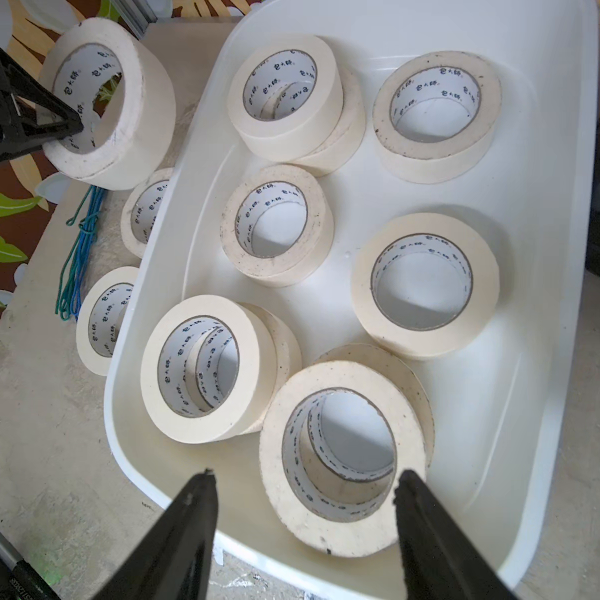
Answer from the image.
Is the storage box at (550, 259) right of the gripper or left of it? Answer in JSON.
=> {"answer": "right"}
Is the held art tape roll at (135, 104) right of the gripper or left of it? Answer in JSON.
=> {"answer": "left"}
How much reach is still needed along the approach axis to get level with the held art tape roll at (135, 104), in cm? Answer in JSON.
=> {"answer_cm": 22.7}
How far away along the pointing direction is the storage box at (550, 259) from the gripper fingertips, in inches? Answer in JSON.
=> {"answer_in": 6.0}
